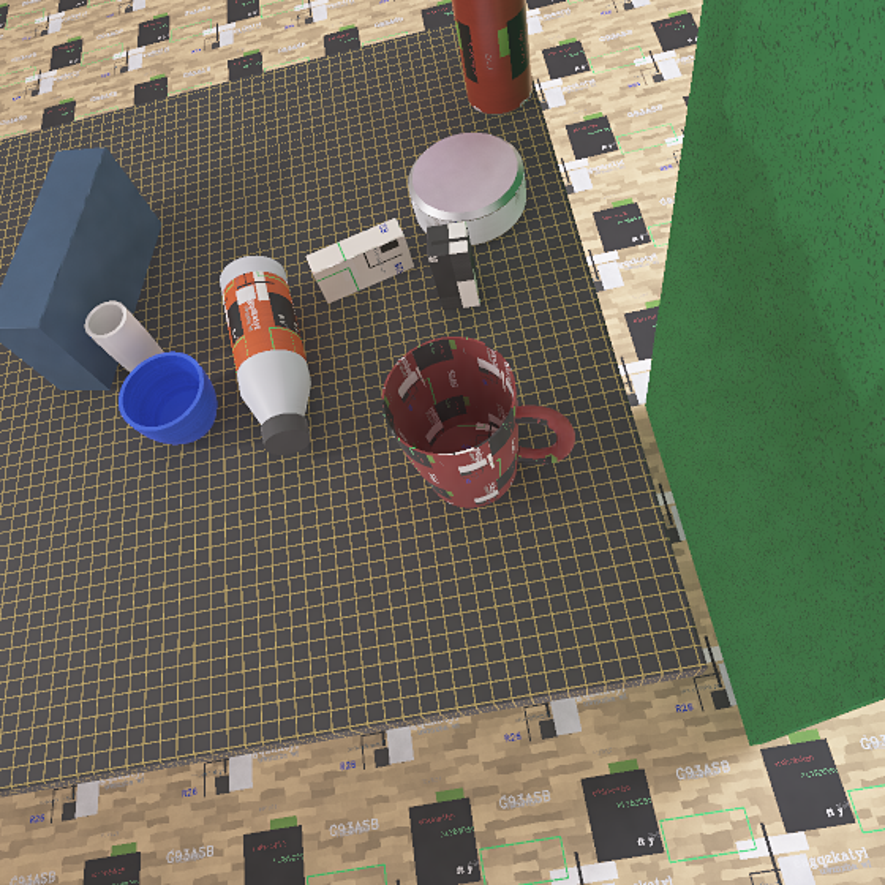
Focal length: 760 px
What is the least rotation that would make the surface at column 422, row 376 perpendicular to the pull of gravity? About 87 deg.
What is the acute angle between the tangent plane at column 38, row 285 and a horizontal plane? About 0 deg.
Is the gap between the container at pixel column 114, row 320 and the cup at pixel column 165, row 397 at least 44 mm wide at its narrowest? Nope.
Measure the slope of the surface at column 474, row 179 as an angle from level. About 0 deg.
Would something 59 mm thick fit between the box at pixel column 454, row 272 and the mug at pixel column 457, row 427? Yep.
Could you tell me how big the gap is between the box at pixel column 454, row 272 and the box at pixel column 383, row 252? About 26 mm.
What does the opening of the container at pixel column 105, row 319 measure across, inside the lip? About 25 mm.
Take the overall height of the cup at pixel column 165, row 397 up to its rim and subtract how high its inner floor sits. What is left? About 36 mm.
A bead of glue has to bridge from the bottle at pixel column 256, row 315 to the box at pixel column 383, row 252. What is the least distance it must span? About 20 mm.
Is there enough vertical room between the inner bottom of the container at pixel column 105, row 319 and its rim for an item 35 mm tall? Yep.
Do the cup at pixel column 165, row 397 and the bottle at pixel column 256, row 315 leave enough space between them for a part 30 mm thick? Nope.
